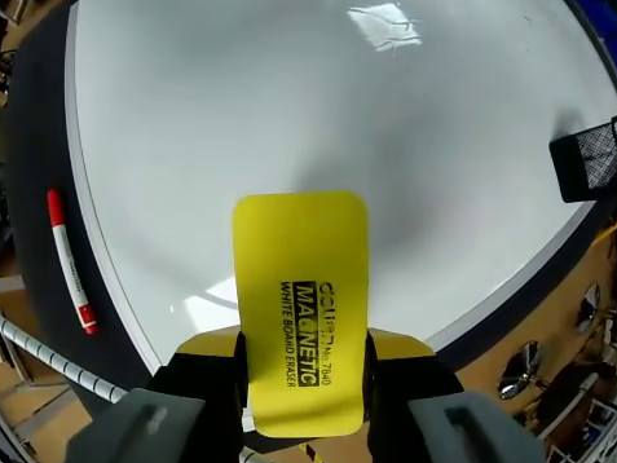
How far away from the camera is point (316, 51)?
0.189m

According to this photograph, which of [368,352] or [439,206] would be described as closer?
[368,352]

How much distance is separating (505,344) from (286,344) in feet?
0.859

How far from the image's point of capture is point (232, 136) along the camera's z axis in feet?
0.617

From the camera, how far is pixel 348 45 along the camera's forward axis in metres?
0.191

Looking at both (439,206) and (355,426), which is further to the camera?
(439,206)

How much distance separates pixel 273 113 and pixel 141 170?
11.5 cm

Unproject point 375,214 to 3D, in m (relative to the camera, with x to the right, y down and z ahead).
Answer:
(0.049, -0.012, 0.195)

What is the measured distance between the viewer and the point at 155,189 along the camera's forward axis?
0.186 meters

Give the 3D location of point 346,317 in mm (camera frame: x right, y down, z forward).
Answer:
(13, 29, 89)

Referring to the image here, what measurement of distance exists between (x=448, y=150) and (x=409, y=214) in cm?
6.5

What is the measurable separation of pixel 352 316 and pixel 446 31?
28.2cm

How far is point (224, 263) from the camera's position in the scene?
0.624 ft

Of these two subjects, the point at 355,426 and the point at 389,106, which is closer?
the point at 355,426

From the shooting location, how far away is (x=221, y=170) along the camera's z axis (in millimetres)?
188

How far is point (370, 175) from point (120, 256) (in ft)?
0.688

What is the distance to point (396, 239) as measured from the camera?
196mm

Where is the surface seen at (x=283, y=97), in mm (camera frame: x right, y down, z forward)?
(-19, -101, 189)

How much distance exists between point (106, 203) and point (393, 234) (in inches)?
9.25

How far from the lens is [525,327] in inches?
8.43

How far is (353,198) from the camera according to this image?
0.091m
